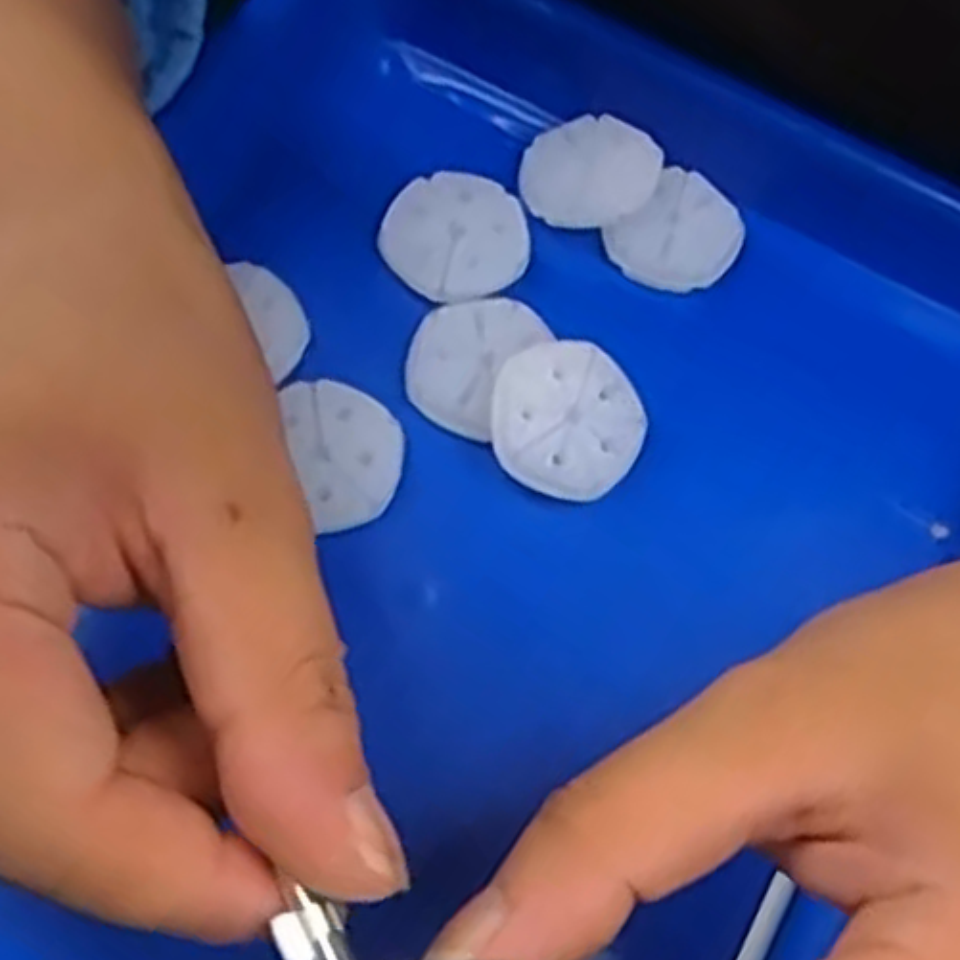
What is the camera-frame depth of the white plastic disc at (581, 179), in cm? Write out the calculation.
Edges: (518, 172), (661, 172)
Real size across the line of sight ≈ 3.9 cm
Apparent size = 661 - 518 = 143 px
Focal length ≈ 1200 px
Distance from the camera = focal length · real size / apparent size = 1200 · 3.9 / 143 = 32.7 cm
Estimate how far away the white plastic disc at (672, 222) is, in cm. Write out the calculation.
Edges: (629, 280), (720, 191)
Real size across the line of sight ≈ 3.4 cm
Apparent size = √((720 - 629)² + (280 - 191)²) = 127 px
Distance from the camera = focal length · real size / apparent size = 1200 · 3.4 / 127 = 32.1 cm
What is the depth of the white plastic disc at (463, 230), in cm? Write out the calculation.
Edges: (376, 237), (530, 237)
Real size across the line of sight ≈ 4.0 cm
Apparent size = 530 - 376 = 154 px
Distance from the camera = focal length · real size / apparent size = 1200 · 4.0 / 154 = 31.2 cm
